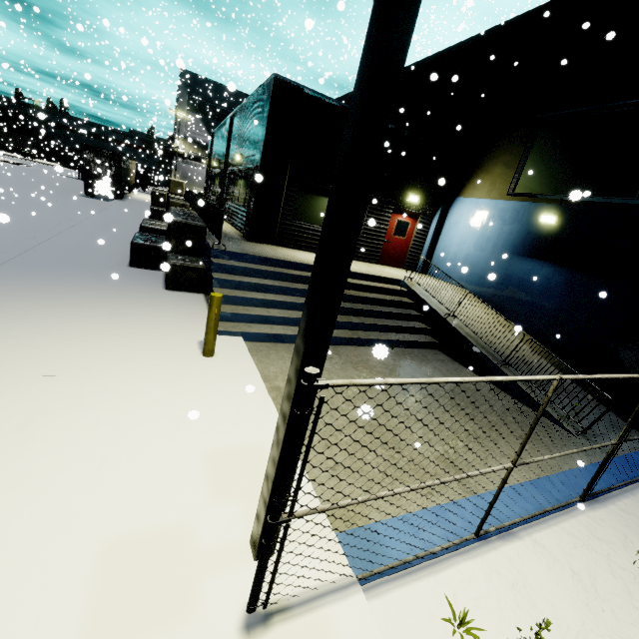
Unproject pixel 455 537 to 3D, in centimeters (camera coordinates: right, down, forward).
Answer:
(151, 242, 355)

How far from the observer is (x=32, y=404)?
374cm

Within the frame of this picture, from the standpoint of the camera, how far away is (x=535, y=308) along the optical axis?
10.6m

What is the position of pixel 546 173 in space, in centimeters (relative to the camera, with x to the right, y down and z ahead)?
(763, -491, 1073)

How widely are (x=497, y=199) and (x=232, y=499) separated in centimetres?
1334

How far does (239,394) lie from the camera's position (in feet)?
16.0

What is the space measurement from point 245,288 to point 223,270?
30.0 inches

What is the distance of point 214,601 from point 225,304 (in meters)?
5.92

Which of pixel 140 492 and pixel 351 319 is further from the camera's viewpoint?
pixel 351 319

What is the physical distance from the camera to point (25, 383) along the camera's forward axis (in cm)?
403

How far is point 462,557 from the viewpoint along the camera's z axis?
3352 mm

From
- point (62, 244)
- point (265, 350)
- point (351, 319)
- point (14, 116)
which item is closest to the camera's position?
point (265, 350)

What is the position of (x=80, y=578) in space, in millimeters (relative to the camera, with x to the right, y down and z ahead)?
(-1728, 1872, 2309)

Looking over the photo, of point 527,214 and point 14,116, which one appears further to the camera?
point 14,116

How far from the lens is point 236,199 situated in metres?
15.2

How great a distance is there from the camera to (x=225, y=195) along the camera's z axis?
17219mm

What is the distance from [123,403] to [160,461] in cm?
116

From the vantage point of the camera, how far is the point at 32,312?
19.0ft

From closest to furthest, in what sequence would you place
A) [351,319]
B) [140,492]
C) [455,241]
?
1. [140,492]
2. [351,319]
3. [455,241]

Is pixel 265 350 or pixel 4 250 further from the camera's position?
pixel 4 250

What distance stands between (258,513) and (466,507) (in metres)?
2.80

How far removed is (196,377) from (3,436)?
2216 mm

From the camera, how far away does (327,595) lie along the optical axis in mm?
2586
